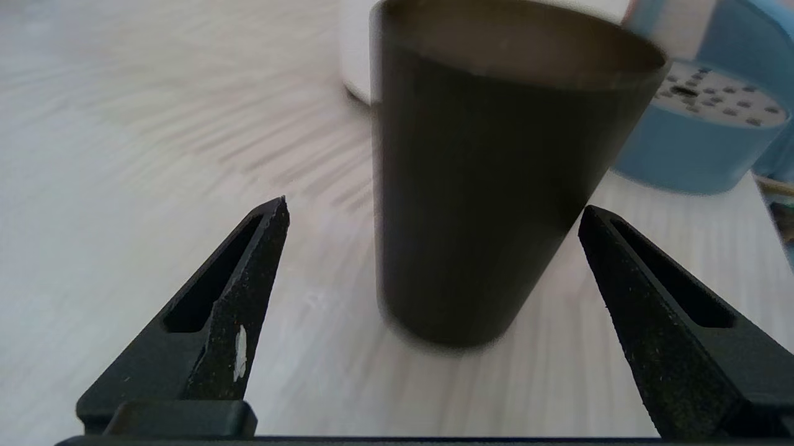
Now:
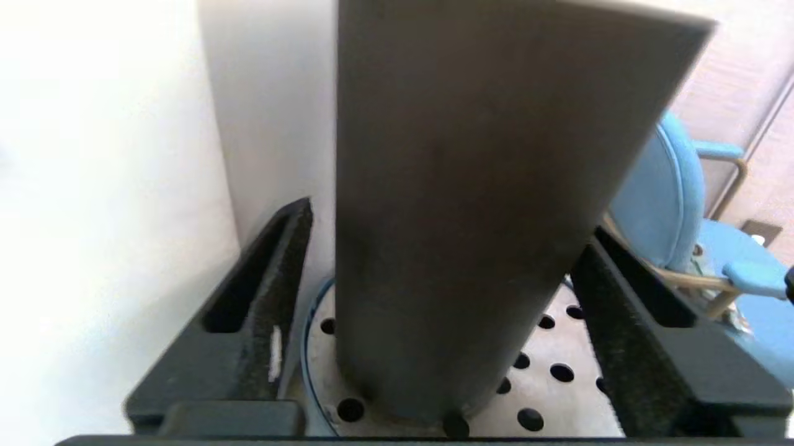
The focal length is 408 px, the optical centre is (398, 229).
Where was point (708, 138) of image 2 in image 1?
out of view
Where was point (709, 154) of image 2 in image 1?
out of view
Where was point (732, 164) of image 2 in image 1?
out of view
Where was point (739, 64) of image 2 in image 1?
out of view
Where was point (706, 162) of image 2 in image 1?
out of view
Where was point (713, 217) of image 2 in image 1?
out of view
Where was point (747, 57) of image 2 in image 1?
out of view
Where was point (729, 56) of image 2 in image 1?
out of view
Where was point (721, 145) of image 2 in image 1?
out of view
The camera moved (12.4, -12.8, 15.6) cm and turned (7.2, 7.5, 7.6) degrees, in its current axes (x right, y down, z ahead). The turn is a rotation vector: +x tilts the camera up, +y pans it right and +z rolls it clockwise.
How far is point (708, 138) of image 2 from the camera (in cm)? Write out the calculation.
Same point in image 1: out of view, so can't triangulate
Estimated depth ≈ 104.6 cm
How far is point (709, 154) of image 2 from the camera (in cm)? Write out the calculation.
Same point in image 1: out of view, so can't triangulate
Estimated depth ≈ 100.8 cm
